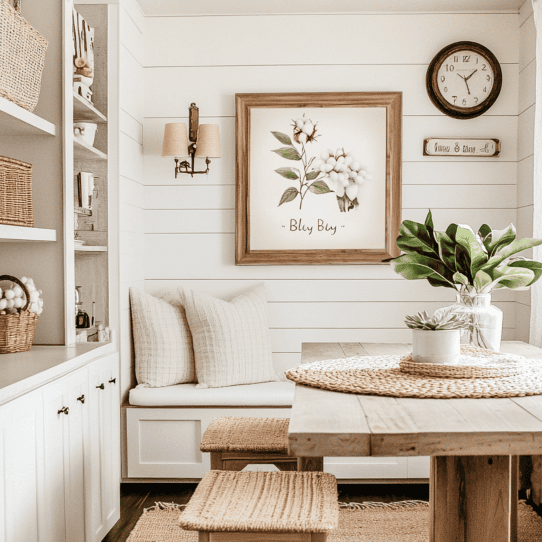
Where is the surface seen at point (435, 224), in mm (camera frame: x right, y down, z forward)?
(907, -255, 3154)

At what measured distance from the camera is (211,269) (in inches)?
125

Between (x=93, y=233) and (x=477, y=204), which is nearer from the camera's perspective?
(x=93, y=233)

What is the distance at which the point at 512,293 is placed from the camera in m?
3.15

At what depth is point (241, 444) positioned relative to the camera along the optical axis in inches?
70.9

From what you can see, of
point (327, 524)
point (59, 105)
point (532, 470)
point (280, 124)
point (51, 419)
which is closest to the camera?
point (327, 524)

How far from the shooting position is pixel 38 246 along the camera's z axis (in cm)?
211

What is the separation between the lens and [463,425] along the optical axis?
1088 millimetres

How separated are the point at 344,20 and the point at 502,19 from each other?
2.81 ft

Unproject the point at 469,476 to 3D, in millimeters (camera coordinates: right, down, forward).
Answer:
(431, 445, 1244)

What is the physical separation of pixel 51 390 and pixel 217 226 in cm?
165

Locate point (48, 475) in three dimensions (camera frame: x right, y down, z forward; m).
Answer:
(-0.65, 0.59, 1.67)

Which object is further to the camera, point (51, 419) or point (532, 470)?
point (532, 470)

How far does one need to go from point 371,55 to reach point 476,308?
1924 millimetres

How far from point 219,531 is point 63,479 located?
75cm

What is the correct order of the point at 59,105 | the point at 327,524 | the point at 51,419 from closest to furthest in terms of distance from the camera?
the point at 327,524 < the point at 51,419 < the point at 59,105

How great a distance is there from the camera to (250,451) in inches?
70.8

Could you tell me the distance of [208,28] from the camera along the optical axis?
3.15 meters

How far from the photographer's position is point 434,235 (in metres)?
1.75

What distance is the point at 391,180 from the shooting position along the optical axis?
10.2 feet

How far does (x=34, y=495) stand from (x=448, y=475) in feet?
3.61

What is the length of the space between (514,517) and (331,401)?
1.17m

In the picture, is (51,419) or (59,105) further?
(59,105)
